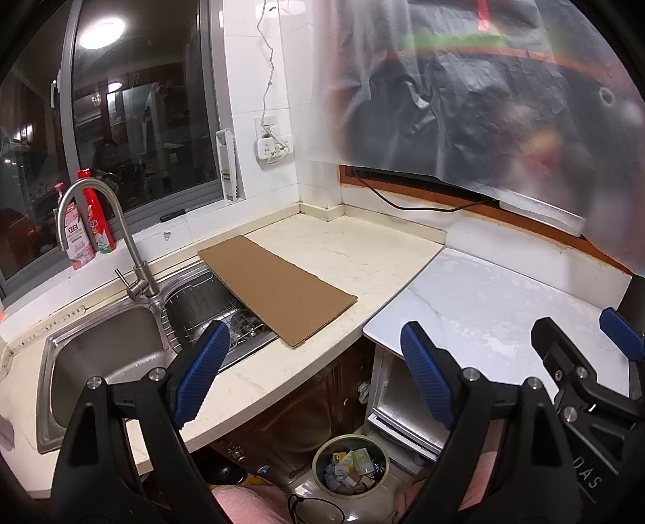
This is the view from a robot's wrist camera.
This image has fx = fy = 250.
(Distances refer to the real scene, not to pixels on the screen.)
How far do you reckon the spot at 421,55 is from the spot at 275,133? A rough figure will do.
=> 22 inches
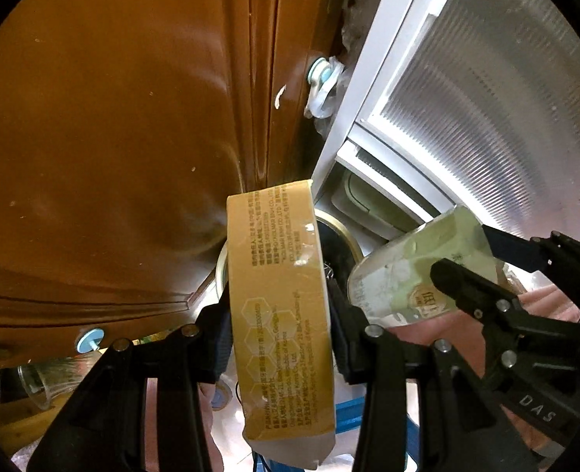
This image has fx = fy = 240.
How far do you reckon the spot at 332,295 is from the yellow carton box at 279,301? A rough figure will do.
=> 1 inch
